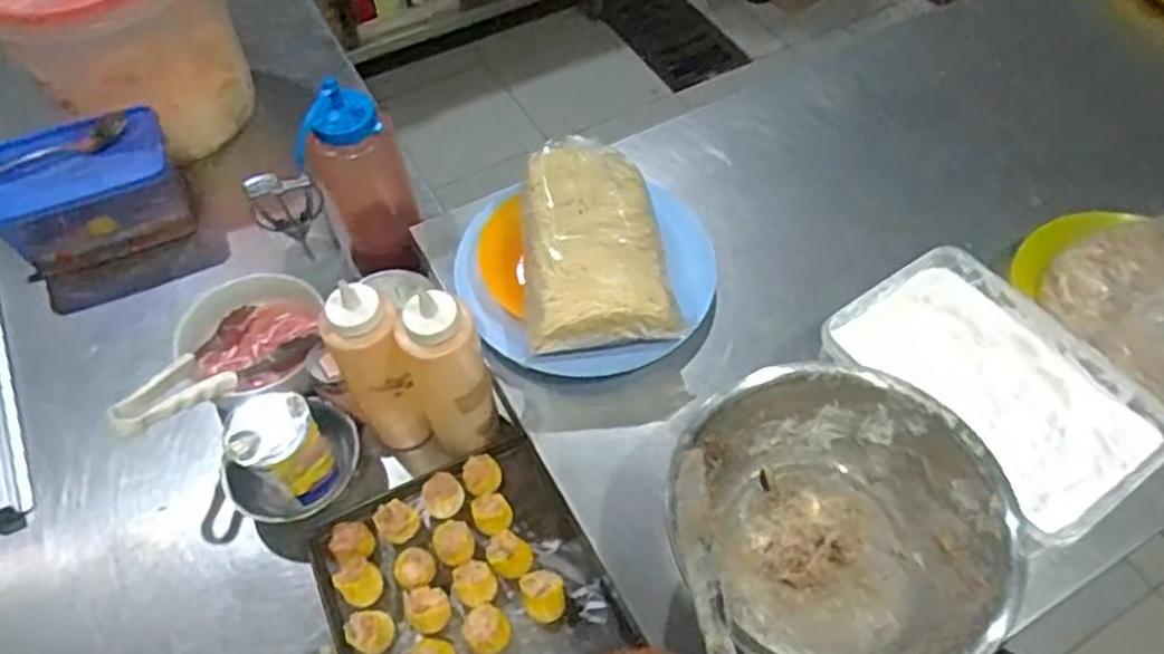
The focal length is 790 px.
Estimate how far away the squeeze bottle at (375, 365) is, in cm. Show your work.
Endpoints: (347, 282), (396, 450)
Physical size: about 15.2 cm
Size in pixels = sqrt((396 - 347)^2 + (450 - 282)^2) = 175 px
Distance from the camera = focal length * physical size / size in pixels = 790 * 15.2 / 175 = 68.6 cm
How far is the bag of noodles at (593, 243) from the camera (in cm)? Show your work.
Endpoints: (575, 135), (575, 349)
Physical size: about 19.0 cm
Size in pixels = 349 - 135 = 214 px
Distance from the camera = focal length * physical size / size in pixels = 790 * 19.0 / 214 = 70.1 cm
